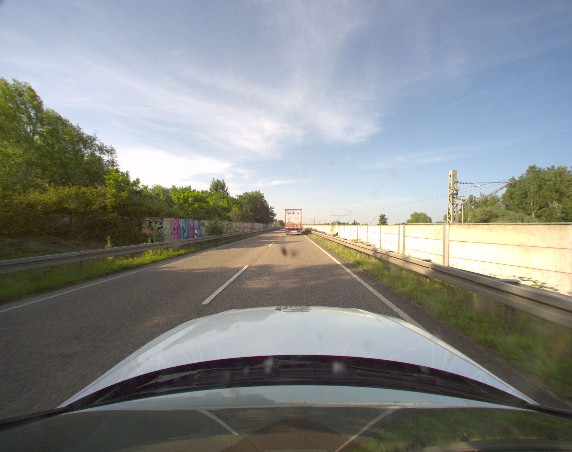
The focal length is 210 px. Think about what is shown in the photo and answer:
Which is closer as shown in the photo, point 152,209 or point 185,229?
point 152,209

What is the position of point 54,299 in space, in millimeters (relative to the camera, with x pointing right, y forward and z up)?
(-5058, 4598, -1593)

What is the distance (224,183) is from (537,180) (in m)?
76.4

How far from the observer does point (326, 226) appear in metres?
64.3

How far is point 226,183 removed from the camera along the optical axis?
6557cm

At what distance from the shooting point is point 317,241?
1958 centimetres

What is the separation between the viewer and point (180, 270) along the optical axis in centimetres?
763

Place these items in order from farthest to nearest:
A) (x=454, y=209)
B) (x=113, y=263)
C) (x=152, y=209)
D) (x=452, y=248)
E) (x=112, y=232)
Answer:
(x=454, y=209), (x=152, y=209), (x=452, y=248), (x=112, y=232), (x=113, y=263)

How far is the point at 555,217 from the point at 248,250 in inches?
2520

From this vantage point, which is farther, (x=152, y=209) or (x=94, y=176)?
(x=94, y=176)

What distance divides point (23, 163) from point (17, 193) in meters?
4.59

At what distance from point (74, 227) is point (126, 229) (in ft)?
7.20

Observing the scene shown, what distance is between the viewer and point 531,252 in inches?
394

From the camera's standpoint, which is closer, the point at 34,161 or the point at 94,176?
the point at 34,161

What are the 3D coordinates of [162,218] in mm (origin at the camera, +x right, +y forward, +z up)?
(-8542, 14283, 413)

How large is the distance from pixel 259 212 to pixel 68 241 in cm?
4971

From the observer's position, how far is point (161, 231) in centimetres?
1431

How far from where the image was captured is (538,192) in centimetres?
4603

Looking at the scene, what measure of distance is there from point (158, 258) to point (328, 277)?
7710 millimetres

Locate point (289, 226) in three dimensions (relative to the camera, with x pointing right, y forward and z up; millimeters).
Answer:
(-55, 31987, -321)

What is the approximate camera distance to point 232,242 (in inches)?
785

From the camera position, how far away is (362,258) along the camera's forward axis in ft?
30.4

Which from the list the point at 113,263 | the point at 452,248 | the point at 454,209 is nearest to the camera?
the point at 113,263
